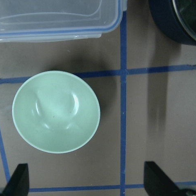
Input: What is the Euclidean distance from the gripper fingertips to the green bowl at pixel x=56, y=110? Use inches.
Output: Distance is 7.5 inches.
